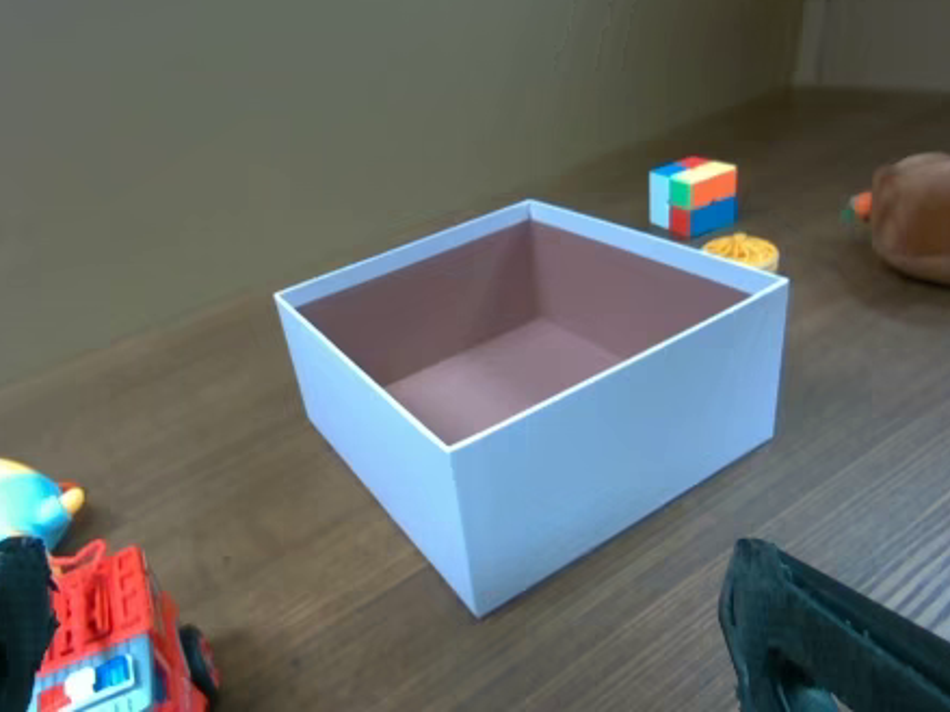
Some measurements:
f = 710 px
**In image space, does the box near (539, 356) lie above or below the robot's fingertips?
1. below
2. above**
2

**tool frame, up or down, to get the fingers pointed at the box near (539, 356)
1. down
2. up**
1

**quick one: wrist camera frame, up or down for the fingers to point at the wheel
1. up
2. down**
2

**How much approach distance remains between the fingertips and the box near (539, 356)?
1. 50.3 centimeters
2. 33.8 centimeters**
2

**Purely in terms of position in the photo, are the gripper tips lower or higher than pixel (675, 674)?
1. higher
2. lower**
1

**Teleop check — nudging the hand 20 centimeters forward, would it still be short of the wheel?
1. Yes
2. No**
2

